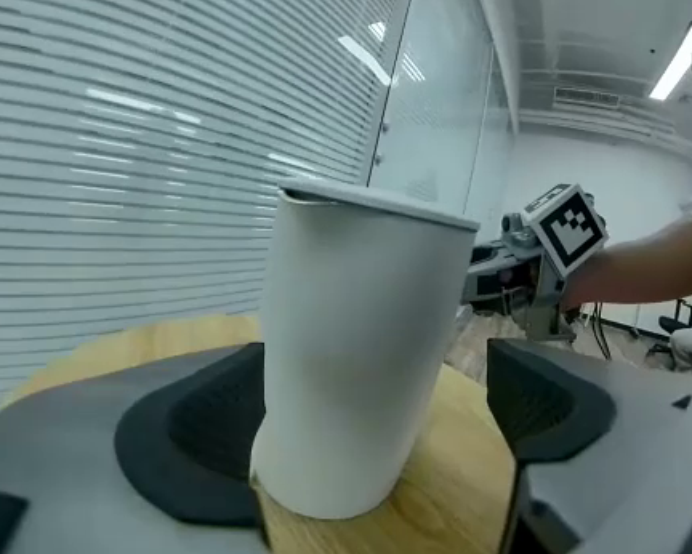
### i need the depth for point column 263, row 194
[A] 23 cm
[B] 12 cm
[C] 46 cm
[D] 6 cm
C

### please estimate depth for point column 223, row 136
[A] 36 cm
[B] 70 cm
A

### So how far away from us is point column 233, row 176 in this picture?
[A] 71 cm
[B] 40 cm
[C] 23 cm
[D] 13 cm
B

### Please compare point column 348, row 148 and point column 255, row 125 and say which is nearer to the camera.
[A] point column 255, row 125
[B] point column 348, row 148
A

